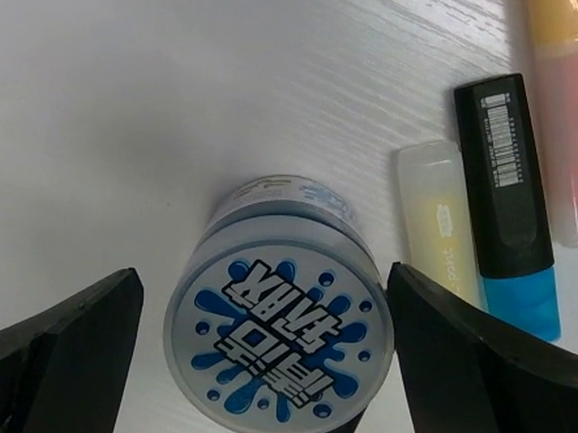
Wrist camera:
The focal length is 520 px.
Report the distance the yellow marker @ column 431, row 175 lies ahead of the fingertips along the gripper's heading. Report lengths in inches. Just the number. 1.9
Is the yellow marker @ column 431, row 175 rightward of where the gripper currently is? Yep
